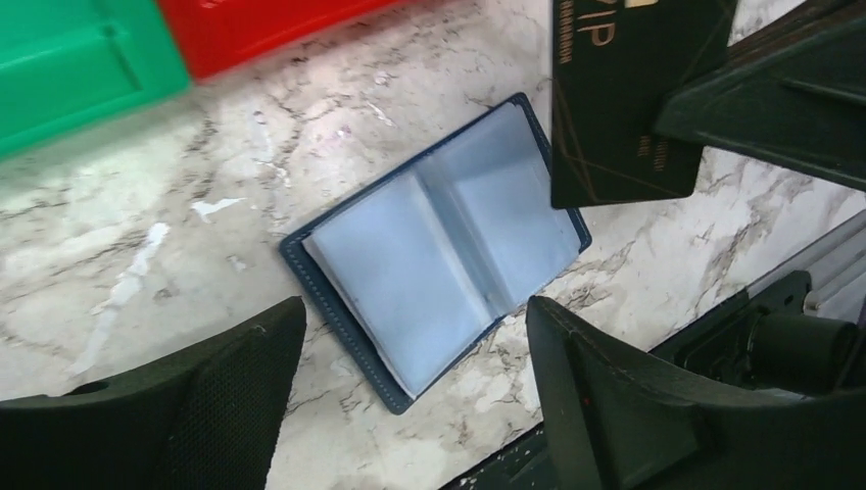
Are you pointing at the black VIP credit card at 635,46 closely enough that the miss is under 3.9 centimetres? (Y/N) N
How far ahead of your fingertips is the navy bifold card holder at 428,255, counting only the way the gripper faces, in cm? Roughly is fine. 6 centimetres
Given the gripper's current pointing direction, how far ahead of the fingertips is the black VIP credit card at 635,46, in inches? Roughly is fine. 2 inches
